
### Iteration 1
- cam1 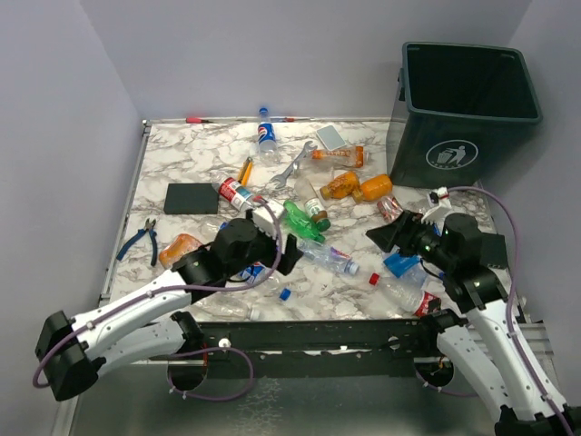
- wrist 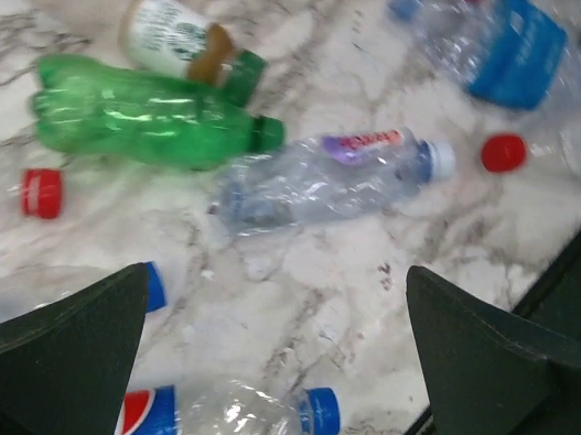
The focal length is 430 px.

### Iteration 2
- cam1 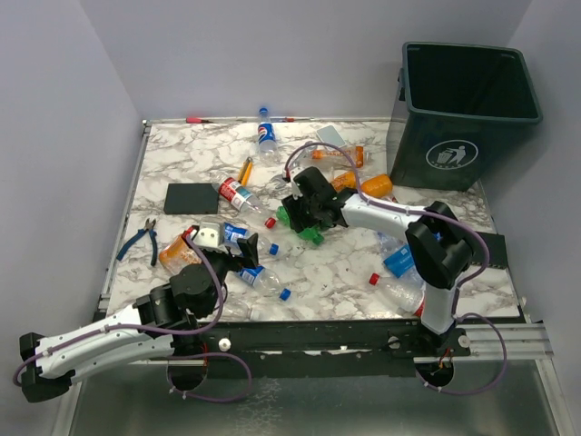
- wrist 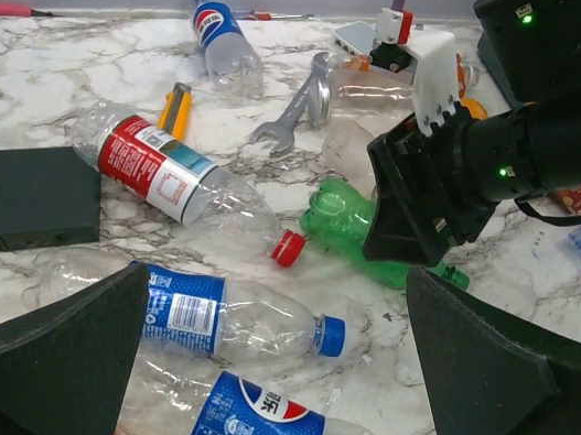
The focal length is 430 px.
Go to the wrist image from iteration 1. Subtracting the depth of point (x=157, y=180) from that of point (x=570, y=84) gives 0.061 m.
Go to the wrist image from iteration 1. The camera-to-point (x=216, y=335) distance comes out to 0.295 m.
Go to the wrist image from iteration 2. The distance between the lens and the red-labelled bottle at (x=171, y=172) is 0.368 m.
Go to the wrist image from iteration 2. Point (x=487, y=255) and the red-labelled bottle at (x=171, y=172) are 0.326 m apart.
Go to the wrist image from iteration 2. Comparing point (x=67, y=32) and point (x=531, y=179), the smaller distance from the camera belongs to point (x=531, y=179).
